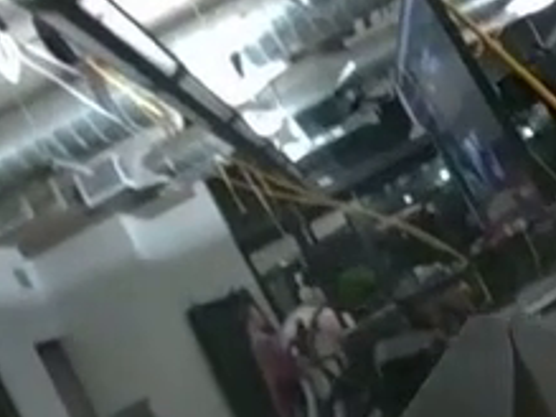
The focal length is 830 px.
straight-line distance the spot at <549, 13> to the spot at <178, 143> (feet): 7.2
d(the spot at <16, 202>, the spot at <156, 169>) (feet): 2.3
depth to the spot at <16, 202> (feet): 14.8
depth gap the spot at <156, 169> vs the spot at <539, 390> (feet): 14.7
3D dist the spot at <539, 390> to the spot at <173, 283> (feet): 15.1
